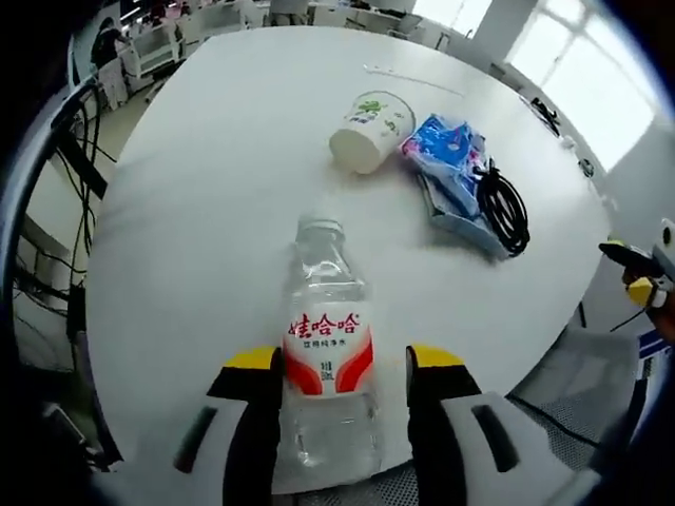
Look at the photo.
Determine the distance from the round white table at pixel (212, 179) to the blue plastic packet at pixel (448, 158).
About 10.1 inches.

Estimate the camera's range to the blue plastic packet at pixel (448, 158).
About 8.6 inches.

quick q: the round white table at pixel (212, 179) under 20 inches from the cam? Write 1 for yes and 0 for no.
1

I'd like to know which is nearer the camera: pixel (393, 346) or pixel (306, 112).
That would be pixel (393, 346).

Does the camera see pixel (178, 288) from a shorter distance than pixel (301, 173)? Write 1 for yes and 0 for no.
1

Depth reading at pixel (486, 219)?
It's about 8.7 inches away.

